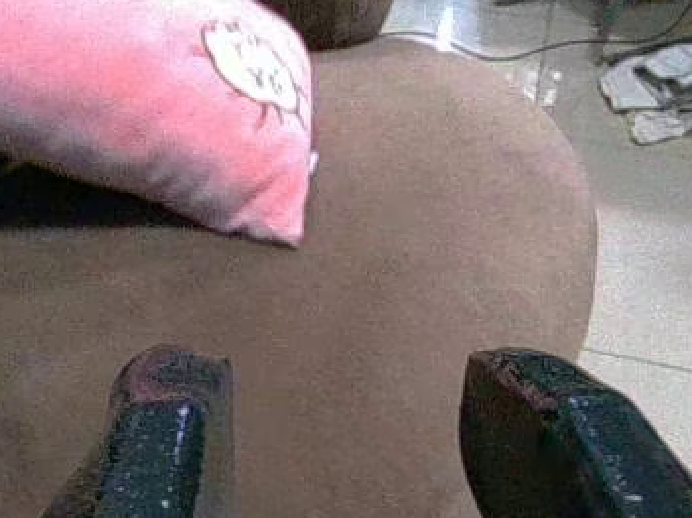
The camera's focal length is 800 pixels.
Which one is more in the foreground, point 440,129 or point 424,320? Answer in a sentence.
Point 424,320 is closest.
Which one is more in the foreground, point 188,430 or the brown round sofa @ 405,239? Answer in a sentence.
Point 188,430 is closest.
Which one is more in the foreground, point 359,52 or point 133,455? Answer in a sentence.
Point 133,455 is closest.
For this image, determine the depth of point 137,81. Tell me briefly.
Maybe 19.4 inches.
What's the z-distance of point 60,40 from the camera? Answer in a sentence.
Its depth is about 18.8 inches.
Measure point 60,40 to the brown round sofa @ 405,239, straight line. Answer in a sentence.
I'd say 10.1 inches.
